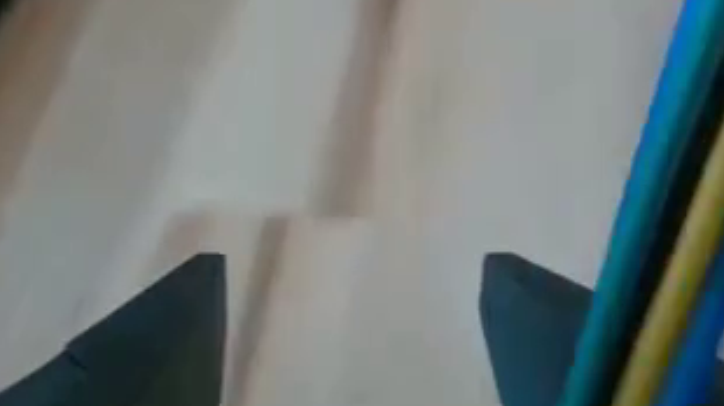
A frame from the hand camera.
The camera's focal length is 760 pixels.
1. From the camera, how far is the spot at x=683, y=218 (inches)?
I'd estimate 2.6 in.
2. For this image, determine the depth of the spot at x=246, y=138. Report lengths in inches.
Looks like 6.6 in.
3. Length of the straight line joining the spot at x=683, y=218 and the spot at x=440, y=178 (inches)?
Just about 3.5 in.
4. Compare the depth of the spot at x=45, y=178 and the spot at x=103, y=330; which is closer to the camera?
Pretty sure it's the spot at x=103, y=330.
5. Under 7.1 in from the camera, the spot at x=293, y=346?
yep
